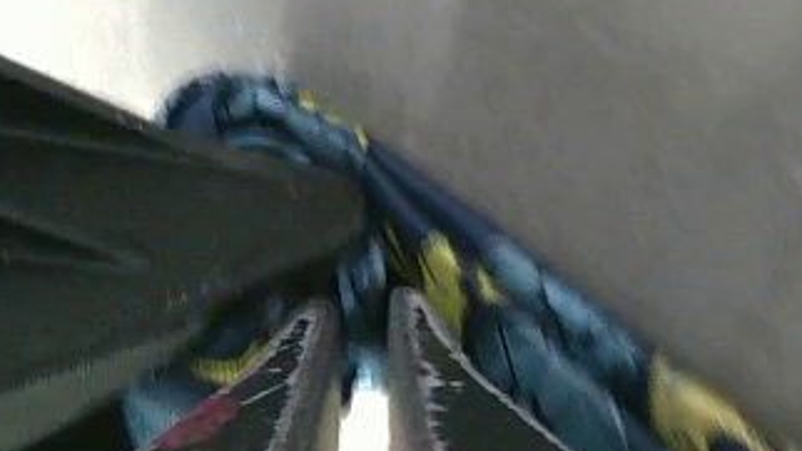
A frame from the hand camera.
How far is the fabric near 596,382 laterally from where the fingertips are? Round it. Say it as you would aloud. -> Three centimetres right.
